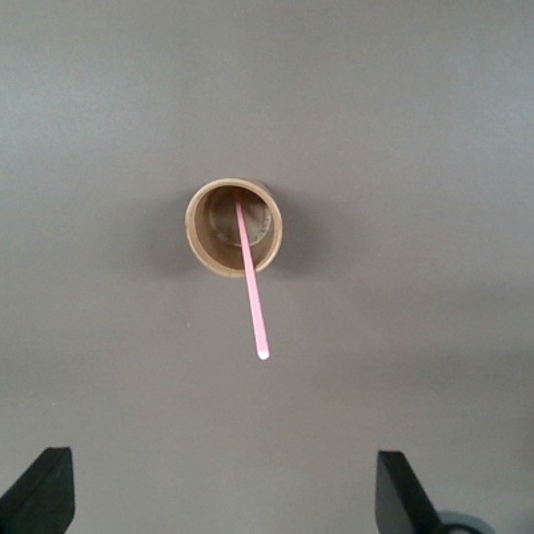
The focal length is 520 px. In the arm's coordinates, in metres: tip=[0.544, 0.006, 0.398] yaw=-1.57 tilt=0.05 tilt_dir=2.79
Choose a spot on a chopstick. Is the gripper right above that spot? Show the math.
Chopstick: pixel (252, 296)
Spot straight below the gripper: (253, 299)
Error right in the image ≈ -0.001 m
Error up in the image ≈ 0.002 m
Image right, in the arm's axes = (cos(yaw), sin(yaw)) = (cos(-1.57), sin(-1.57)) = (0.001, -1.000)
Image up, in the arm's axes = (-sin(yaw), cos(yaw)) = (1.000, 0.001)
Move = error right × image right + error up × image up = -0.001 × (0.001, -1.000) + 0.002 × (1.000, 0.001) = (0.002, 0.001) m
Goal = tip + move = (0.544, 0.006) + (0.002, 0.001) = (0.546, 0.007) m
Distance to move = √(0.002² + 0.001²) = 0.002 m
Lined up (within 0.02 m)? 0.002 < 0.02, so yes
